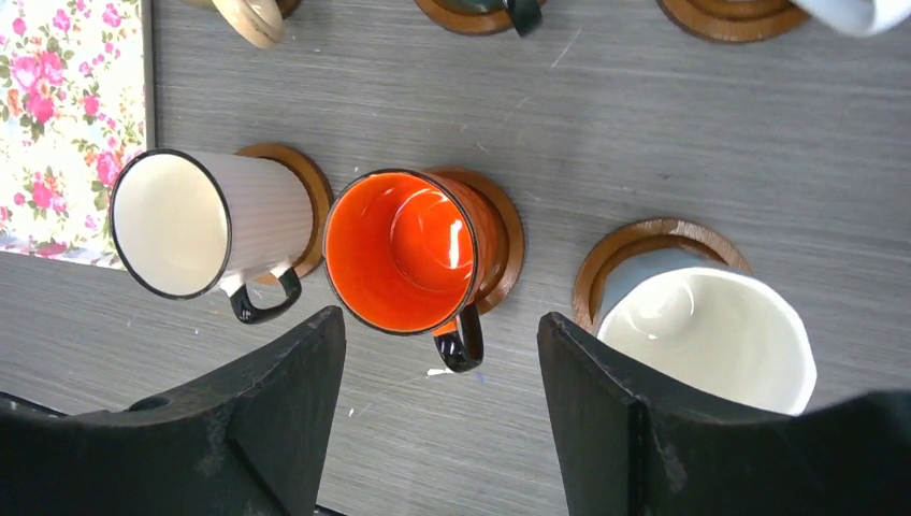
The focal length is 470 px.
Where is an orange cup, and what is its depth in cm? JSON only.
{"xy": [409, 242], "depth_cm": 32.7}
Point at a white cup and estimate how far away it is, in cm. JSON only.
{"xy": [210, 210], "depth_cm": 27.7}
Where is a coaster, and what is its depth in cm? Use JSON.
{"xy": [659, 233], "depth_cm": 28.8}
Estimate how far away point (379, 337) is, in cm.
36.2
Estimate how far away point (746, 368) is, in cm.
22.4
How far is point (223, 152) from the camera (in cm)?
37.3
